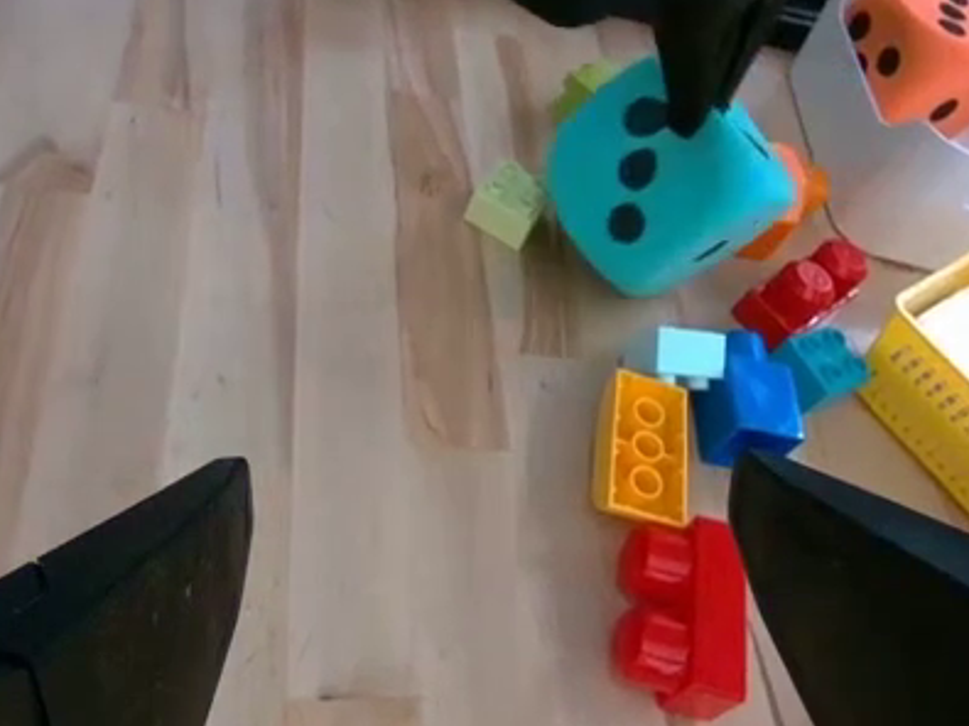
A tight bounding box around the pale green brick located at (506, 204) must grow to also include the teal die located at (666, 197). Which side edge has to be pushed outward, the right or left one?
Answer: right
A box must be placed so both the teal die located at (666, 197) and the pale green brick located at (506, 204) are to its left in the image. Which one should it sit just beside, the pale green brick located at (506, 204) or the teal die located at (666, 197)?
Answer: the teal die
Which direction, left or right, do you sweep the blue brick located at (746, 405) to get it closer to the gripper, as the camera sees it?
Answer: left
